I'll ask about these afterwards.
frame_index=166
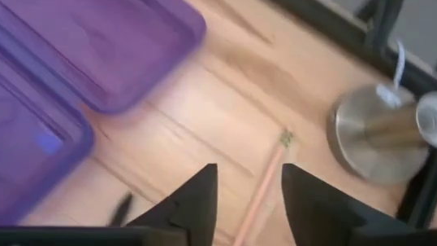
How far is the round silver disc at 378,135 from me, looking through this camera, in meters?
0.235

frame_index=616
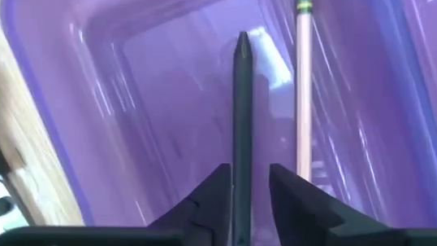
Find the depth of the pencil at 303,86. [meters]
0.128

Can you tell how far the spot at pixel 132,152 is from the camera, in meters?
0.143

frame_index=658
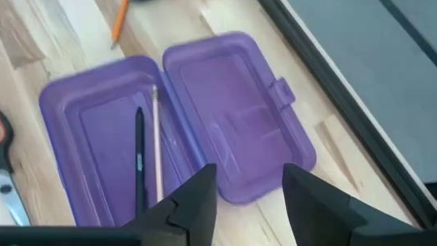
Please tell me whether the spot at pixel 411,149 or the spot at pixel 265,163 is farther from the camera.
spot at pixel 411,149

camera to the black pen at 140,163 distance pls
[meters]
0.312

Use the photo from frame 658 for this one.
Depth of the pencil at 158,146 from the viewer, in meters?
0.324

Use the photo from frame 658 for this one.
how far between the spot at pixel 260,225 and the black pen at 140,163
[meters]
0.162

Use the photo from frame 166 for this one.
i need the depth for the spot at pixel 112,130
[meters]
0.243

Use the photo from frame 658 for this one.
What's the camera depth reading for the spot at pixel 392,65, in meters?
1.470

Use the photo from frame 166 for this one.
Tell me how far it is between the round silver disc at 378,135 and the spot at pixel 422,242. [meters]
0.228

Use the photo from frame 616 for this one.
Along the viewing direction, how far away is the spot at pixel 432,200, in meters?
0.133

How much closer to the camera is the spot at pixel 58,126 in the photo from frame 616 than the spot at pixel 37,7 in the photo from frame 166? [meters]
0.118

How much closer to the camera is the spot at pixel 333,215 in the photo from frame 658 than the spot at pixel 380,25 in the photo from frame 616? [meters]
0.064

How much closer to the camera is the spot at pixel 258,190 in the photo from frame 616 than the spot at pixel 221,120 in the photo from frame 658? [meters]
0.211

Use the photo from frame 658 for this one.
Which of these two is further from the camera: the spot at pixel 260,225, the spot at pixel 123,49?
spot at pixel 123,49

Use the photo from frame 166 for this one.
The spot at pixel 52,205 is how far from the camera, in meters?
0.223

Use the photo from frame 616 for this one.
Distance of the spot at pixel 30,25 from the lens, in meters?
0.143

